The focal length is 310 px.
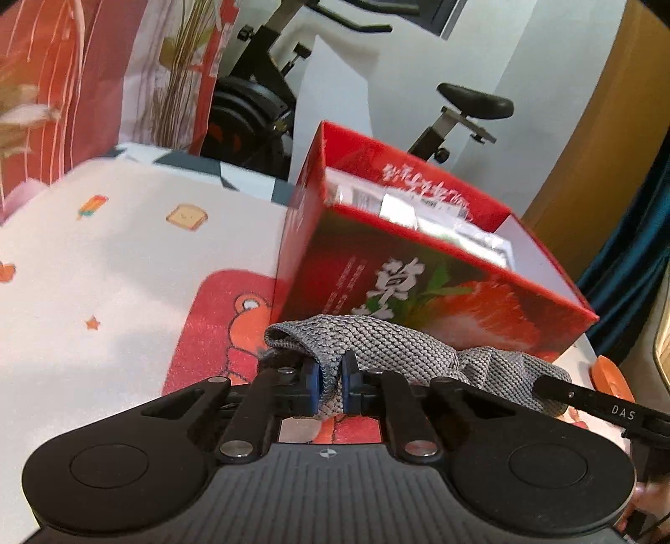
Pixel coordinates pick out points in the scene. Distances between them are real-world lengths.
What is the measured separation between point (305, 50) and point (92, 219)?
743mm

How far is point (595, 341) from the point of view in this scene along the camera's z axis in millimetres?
645

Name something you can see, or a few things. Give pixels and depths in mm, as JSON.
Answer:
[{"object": "patterned tablecloth", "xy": [126, 251], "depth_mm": 244}, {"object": "red bear mat", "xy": [222, 318], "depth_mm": 238}, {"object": "red strawberry-printed box", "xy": [461, 289], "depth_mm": 199}, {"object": "grey knitted cloth", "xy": [390, 343], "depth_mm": 149}]

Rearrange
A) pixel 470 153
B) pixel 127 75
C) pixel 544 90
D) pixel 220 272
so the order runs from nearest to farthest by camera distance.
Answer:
pixel 220 272 < pixel 127 75 < pixel 544 90 < pixel 470 153

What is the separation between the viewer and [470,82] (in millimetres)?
947

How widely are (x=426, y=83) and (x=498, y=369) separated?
1.133 meters

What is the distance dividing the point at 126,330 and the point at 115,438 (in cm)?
17.2

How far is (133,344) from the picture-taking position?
18.7cm

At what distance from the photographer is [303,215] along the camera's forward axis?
22.1cm

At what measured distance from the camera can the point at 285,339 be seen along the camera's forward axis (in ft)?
0.468

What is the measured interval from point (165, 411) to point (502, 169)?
1.075 metres

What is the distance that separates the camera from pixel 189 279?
253mm

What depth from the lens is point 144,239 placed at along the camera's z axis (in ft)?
0.863

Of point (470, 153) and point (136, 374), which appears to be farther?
point (470, 153)

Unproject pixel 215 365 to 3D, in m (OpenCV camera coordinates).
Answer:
(-0.081, 0.060, 0.205)

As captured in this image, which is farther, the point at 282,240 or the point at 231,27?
the point at 231,27

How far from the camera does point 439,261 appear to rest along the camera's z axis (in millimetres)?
185

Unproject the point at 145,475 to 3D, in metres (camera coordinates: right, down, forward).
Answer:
(-0.035, 0.037, 0.043)
